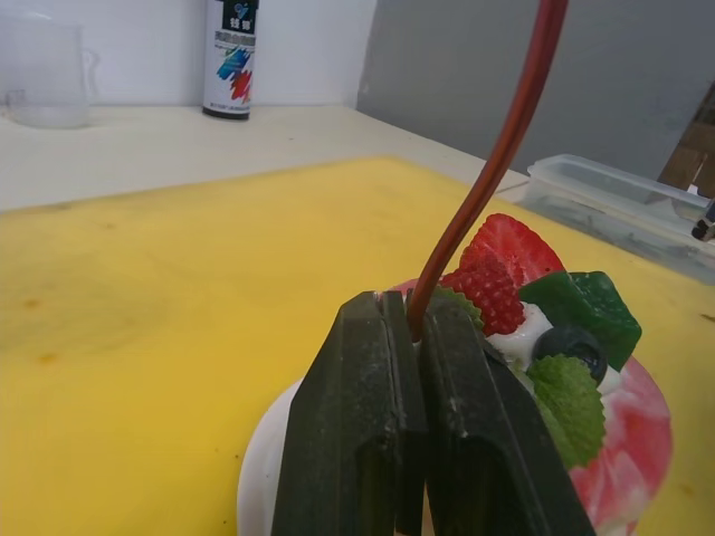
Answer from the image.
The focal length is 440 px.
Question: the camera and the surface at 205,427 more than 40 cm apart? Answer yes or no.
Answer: no

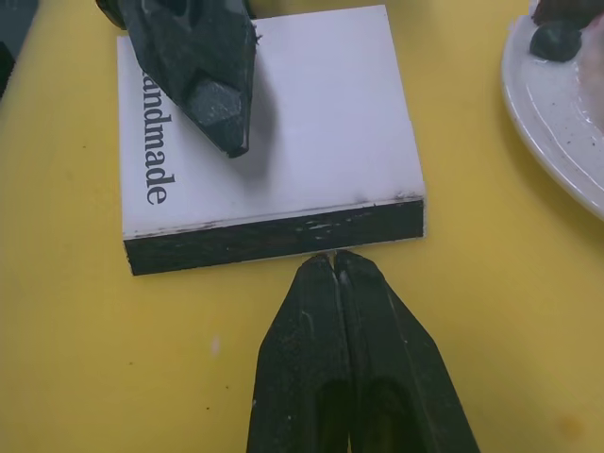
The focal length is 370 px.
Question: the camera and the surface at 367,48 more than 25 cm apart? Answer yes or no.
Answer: no

